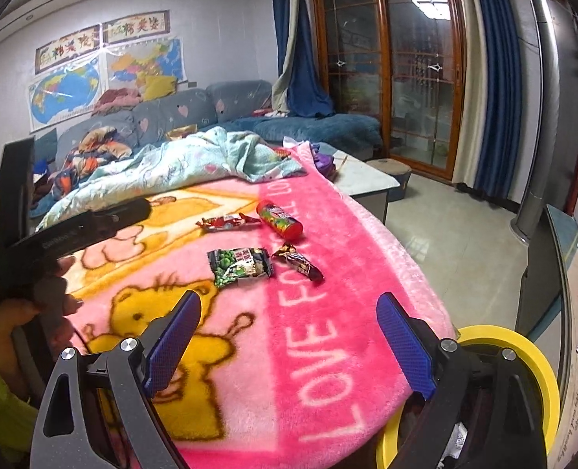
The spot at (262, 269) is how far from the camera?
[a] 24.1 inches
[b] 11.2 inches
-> b
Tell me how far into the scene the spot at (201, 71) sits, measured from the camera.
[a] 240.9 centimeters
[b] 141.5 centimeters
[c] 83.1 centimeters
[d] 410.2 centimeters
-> a
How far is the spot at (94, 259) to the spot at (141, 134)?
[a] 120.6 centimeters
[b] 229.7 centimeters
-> b
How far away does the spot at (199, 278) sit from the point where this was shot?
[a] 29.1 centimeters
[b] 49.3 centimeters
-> a
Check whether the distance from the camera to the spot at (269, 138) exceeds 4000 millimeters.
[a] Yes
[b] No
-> b
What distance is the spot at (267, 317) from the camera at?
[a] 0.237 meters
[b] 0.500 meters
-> a
